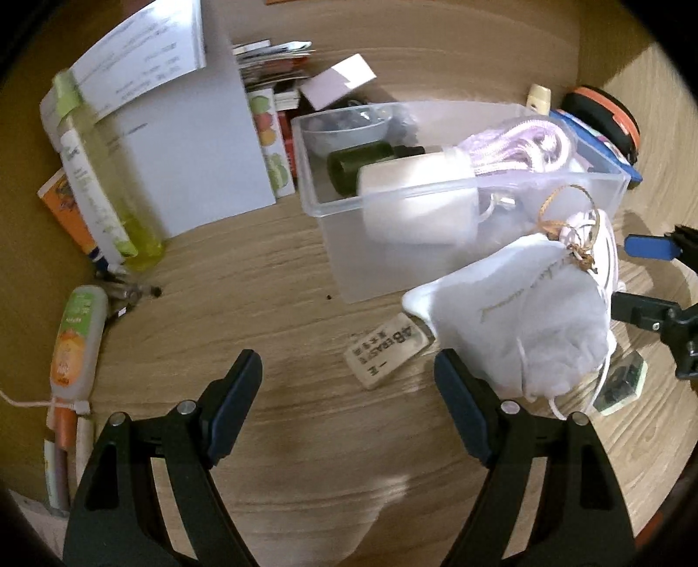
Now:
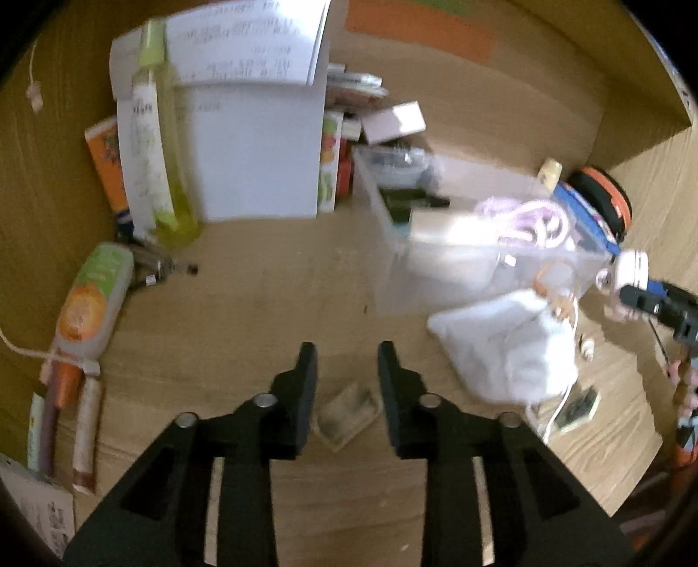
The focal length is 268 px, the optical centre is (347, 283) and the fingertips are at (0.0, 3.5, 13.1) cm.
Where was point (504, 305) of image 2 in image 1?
[503, 260]
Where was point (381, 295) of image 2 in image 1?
[339, 277]
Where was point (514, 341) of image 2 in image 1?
[523, 306]
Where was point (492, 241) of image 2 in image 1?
[465, 177]
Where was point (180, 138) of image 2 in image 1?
[118, 168]
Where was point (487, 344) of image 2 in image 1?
[487, 316]
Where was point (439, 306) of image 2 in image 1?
[418, 278]
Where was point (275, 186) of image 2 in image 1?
[223, 183]
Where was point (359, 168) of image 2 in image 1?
[295, 139]
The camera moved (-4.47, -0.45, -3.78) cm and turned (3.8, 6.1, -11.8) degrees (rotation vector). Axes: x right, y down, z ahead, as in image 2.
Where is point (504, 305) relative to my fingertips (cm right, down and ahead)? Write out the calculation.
Same point in image 1: (503, 260)
Lens distortion: too large to triangulate
Depth by eye ≈ 18.0 cm
Right of the camera ≈ 12.0 cm
Down from the camera ≈ 1.7 cm
Offset = (right, down, depth) - fingertips = (12.0, 1.7, 18.0) - (0.0, 3.5, 13.1) = (12.0, -1.8, 4.9) cm
Between the fingers? no
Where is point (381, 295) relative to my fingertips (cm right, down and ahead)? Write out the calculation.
Same point in image 1: (339, 277)
Lens distortion: small
With the camera's turn undone = (339, 277) rotated by (-3.8, -6.1, 11.8) degrees = (310, 290)
Disparity in x = 310 - 381 = -71 px
Pixels from centre = 310 - 347 = -37 px
Depth = (focal length · move right - pixels from centre · move ahead) / disparity = (268 · (-4.47) - (-37) · (-3.78)) / (-71) = (-1197.96 - 139.86) / (-71) = -1337.82 / (-71) = 18.8 cm
Right of the camera = (x - centre x) · depth / focal length = (381 - 347) · 18.8 / 268 = 2.4 cm
Down from the camera = (y - centre y) · depth / focal length = (295 - 283) · 18.8 / 268 = 0.8 cm
Offset = (right, down, depth) - fingertips = (2.4, 0.8, 18.8) - (0.0, 3.5, 13.1) = (2.4, -2.7, 5.7) cm
Between the fingers? no
